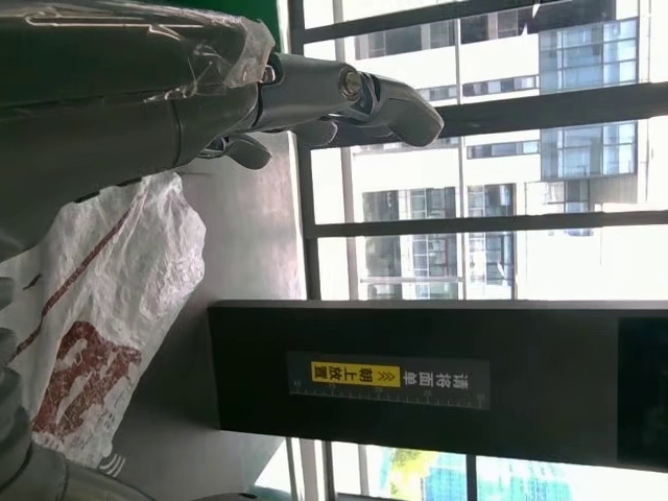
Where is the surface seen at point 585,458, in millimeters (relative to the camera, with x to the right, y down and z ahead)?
(215, 179, 388)

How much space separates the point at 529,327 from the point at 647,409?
0.111m

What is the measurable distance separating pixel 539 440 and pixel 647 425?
84mm

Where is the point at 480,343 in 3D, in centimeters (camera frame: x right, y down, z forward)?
(13.0, 8.3, 40.2)

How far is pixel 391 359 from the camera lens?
0.425 meters

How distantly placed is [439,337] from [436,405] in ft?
0.212

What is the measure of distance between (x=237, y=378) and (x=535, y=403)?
0.946 feet

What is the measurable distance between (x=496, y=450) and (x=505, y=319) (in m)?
0.121

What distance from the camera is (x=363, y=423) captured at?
1.439ft

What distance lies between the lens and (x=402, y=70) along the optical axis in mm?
2470

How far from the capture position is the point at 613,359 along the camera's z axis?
1.230 ft

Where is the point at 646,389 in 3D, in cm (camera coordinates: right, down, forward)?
(25.4, 11.4, 37.0)

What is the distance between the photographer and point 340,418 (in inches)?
17.49

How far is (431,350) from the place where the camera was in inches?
16.31

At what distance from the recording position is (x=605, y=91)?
85.98 inches

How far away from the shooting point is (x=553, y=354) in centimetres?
38.7

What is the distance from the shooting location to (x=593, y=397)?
0.381 metres

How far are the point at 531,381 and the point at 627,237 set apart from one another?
2.219 metres
